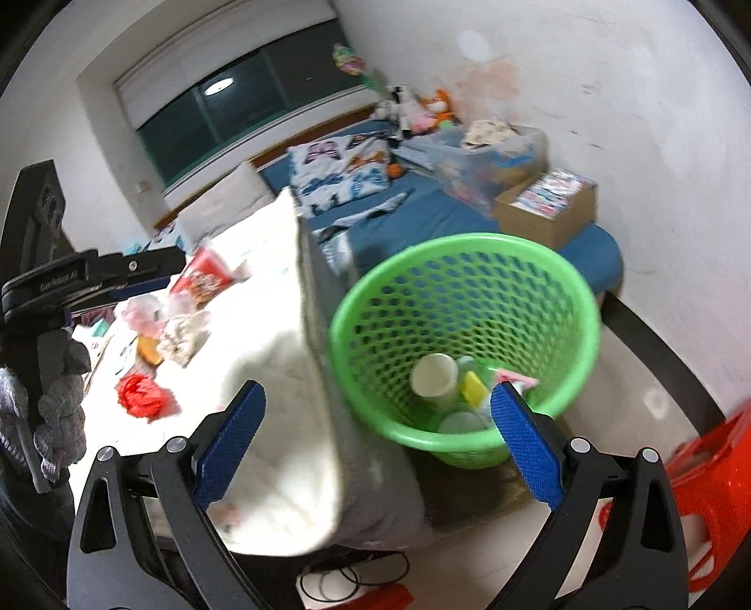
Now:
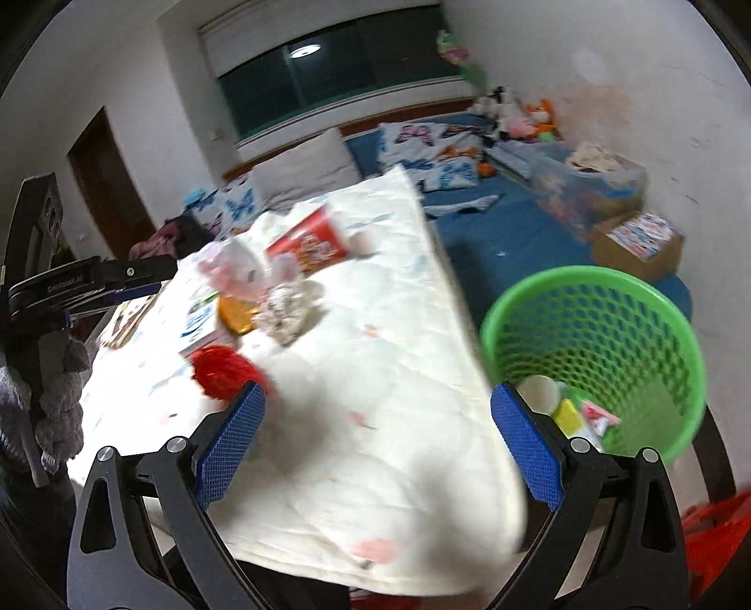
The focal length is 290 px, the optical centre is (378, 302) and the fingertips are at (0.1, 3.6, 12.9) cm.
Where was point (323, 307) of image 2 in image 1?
[209, 329]
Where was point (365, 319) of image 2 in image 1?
[237, 333]
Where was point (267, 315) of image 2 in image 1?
[165, 344]
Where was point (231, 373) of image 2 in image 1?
[142, 394]
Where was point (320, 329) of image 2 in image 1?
[207, 348]
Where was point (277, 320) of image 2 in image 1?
[173, 346]
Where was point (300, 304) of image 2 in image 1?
[188, 330]
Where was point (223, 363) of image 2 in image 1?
[136, 387]
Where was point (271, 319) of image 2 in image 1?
[168, 346]
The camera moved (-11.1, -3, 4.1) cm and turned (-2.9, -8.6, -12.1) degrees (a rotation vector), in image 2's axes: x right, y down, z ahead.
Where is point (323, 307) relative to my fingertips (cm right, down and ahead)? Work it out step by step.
In image 1: (209, 329)
Lens distortion: too large to triangulate
Depth ≈ 34.2 cm
Right of the camera = (x - centre x) · depth / focal length = (323 - 378) · 34.2 / 290 = -6.5 cm
Down from the camera = (y - centre y) · depth / focal length = (307 - 302) · 34.2 / 290 = 0.6 cm
From the fingertips = (right, down, depth) - fingertips = (-6.5, 0.6, 34.2) - (0.1, 3.6, 12.9) = (-6.6, -3.0, 21.3) cm
Would closing now pinch that exact spot? no
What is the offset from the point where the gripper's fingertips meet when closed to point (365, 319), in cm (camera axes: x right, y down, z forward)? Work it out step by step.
In image 1: (237, 333)
Lens distortion: too large to triangulate
Depth ≈ 30.4 cm
Right of the camera = (x - centre x) · depth / focal length = (365 - 378) · 30.4 / 290 = -1.4 cm
Down from the camera = (y - centre y) · depth / focal length = (319 - 302) · 30.4 / 290 = 1.8 cm
From the fingertips = (right, down, depth) - fingertips = (-1.4, 1.8, 30.4) - (0.1, 3.6, 12.9) = (-1.5, -1.8, 17.5) cm
Would closing now pinch that exact spot? no
